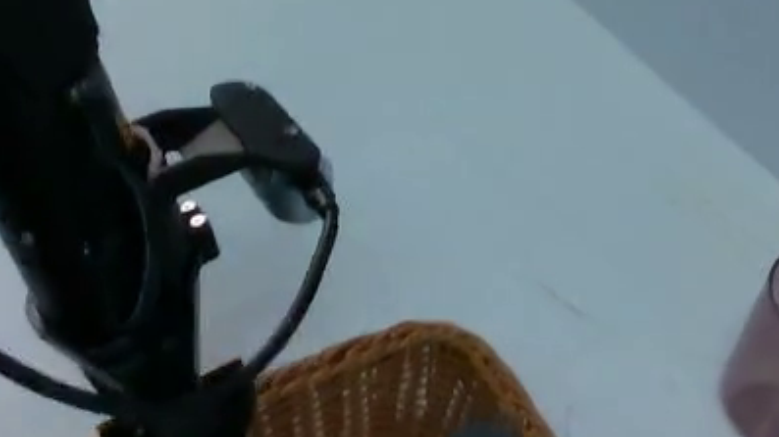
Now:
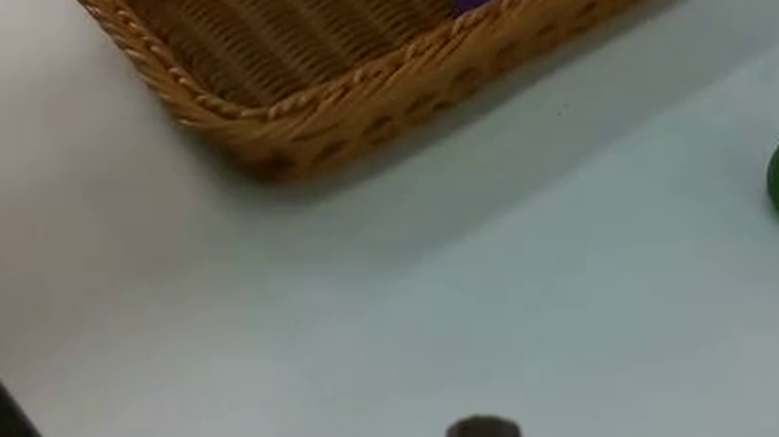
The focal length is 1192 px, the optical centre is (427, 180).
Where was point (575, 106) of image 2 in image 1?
out of view
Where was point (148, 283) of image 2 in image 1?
out of view
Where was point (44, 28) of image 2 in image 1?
out of view
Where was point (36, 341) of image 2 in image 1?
out of view
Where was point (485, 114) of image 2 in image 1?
out of view
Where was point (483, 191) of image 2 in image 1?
out of view
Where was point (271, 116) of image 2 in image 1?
out of view
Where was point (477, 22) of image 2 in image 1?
out of view
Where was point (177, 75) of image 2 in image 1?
out of view
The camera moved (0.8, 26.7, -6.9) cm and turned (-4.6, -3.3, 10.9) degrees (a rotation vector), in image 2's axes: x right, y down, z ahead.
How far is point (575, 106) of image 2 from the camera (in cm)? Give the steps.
Same point in image 1: out of view, so can't triangulate
Depth by eye ≈ 54.4 cm
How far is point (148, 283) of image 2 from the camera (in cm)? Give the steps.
Same point in image 1: out of view, so can't triangulate
Depth by eye ≈ 48.5 cm
